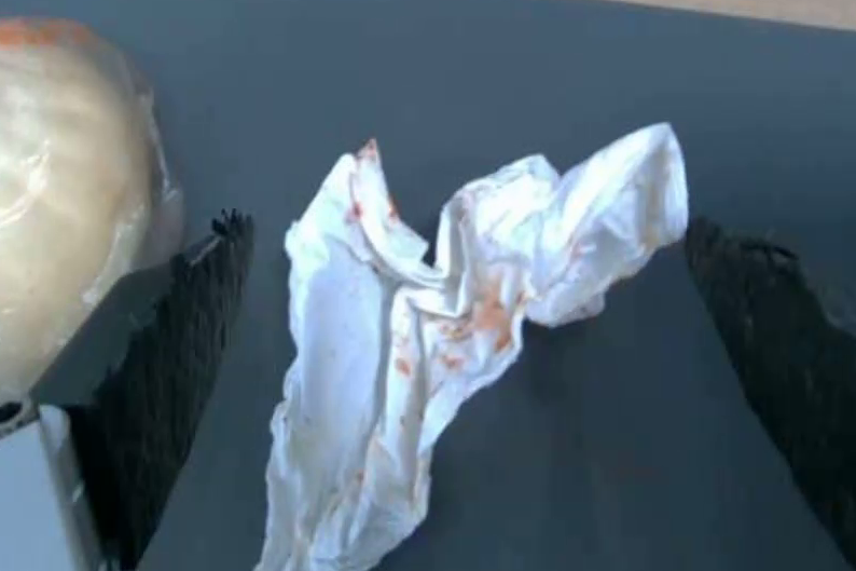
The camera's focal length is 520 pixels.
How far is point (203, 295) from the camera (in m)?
0.101
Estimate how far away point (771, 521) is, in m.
0.144
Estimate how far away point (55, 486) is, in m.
0.062
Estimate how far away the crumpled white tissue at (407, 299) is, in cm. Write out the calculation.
Real size: about 6.4 cm
Edge pixels: (307, 208), (496, 380)
Size in the image = sqrt((496 - 307)^2 + (380 - 208)^2) = 256 px
Distance = focal length * real size / size in the image = 520 * 6.4 / 256 = 13.0 cm
